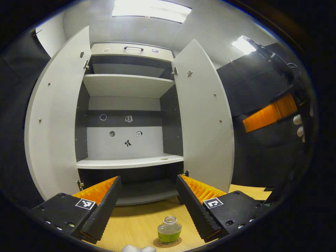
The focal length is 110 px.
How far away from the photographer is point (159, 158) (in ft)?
1.688

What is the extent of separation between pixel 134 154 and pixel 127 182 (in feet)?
0.680

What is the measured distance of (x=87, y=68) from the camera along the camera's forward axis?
14.28 inches

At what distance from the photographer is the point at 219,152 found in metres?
0.319

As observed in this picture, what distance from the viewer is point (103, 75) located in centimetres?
40.9

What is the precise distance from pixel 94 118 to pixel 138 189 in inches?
20.65

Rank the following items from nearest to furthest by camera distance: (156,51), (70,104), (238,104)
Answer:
(70,104) → (156,51) → (238,104)

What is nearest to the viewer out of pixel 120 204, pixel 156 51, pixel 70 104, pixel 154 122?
pixel 70 104

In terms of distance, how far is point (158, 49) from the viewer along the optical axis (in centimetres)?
54.1

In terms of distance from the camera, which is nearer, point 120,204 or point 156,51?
point 120,204

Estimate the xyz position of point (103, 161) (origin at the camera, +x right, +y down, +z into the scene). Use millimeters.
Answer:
(-282, 182, 418)

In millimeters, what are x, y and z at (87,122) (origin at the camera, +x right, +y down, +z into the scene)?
(-468, -27, 538)

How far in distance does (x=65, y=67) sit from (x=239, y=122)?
1402 millimetres

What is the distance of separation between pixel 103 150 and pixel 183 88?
0.578 m

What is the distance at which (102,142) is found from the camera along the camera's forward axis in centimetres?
56.3

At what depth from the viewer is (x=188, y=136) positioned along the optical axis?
0.475 metres

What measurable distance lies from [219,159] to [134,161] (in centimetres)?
33.2

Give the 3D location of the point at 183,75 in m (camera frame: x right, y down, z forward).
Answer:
(0.081, -0.274, 0.491)

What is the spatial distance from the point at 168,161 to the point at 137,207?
343mm

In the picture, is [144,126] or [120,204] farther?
[144,126]

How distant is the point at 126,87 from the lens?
56.5 centimetres

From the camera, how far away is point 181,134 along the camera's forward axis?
0.531 m
